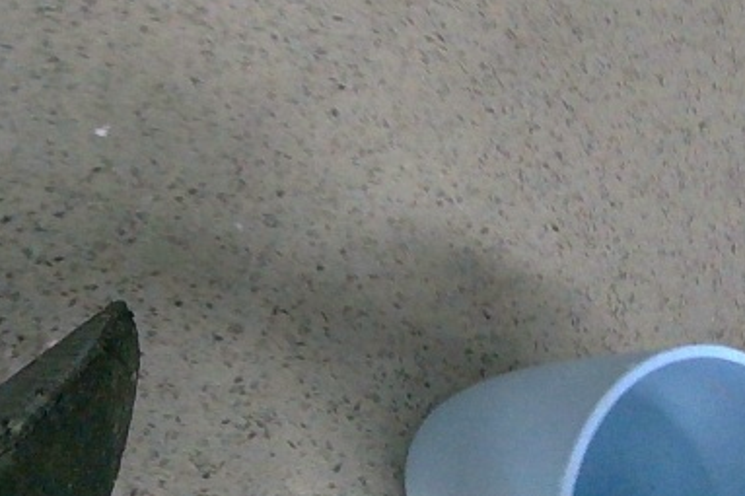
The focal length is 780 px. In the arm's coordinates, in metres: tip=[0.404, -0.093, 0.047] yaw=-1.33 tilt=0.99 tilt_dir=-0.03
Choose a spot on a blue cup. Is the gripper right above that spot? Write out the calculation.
Blue cup: at (693, 483)
Going straight down, the gripper lands at: (215, 451)
Gap right in the image ~ 0.114 m
Gap up in the image ~ -0.008 m
Image right, in the arm's axes = (cos(yaw), sin(yaw)) = (cos(-1.33), sin(-1.33)) = (0.238, -0.971)
Image up, in the arm's axes = (-sin(yaw), cos(yaw)) = (0.971, 0.238)
Move = gap right * image right + gap up * image up = 0.114 * (0.238, -0.971) + (-0.008) * (0.971, 0.238) = (0.019, -0.113) m
Goal = tip + move = (0.404, -0.093) + (0.019, -0.113) = (0.423, -0.206) m
Length of the move = sqrt(0.019**2 + (-0.113)**2) = 0.115 m
Lined up (within 0.02 m)? 0.115 >= 0.02, so no
